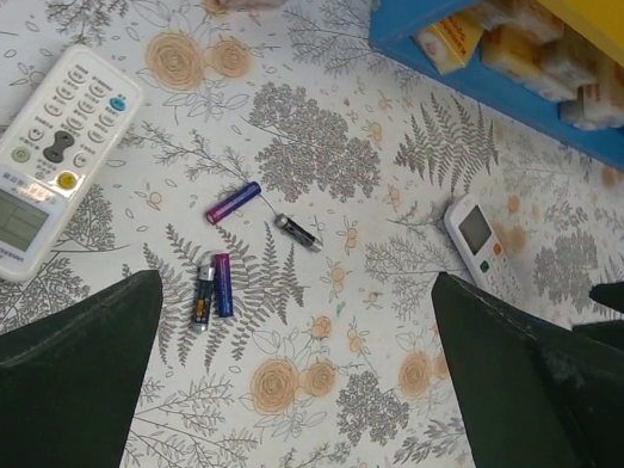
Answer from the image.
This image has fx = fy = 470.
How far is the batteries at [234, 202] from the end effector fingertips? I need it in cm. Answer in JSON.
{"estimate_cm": 17.9}

